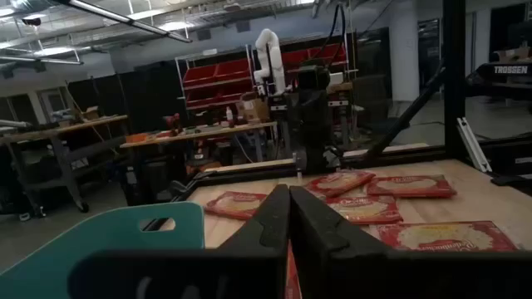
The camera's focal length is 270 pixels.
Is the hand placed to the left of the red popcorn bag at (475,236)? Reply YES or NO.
YES.

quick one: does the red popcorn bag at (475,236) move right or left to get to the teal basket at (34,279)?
left

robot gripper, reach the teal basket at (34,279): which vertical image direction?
down

